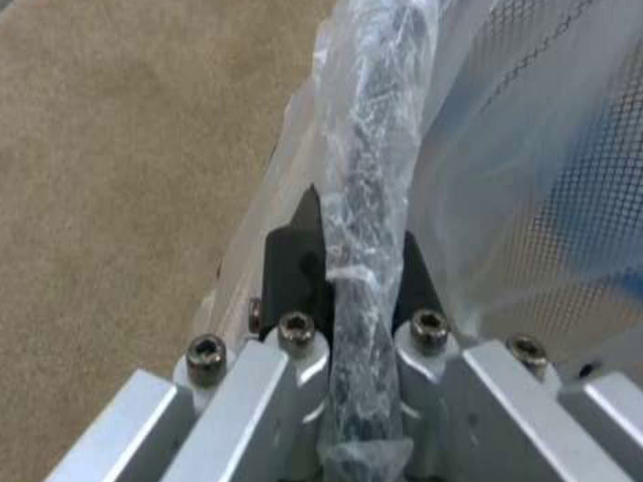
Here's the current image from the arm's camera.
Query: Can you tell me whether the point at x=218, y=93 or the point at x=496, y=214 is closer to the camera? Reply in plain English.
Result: Of the point at x=218, y=93 and the point at x=496, y=214, the one in front from the camera's view is the point at x=496, y=214.
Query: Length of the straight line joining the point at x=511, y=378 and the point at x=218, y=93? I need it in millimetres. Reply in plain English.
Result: As the crow flies, the point at x=511, y=378 to the point at x=218, y=93 is 512 mm.
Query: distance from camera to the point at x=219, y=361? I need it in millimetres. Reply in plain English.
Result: The point at x=219, y=361 lies at roughly 94 mm from the camera.
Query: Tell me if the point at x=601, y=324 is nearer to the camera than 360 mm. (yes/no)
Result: yes
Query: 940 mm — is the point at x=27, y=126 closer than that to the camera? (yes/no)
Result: yes
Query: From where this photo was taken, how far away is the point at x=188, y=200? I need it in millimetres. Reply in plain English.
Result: The estimated depth of the point at x=188, y=200 from the camera is 482 mm.
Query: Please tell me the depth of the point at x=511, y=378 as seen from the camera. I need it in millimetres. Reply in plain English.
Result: The point at x=511, y=378 has a depth from the camera of 82 mm.
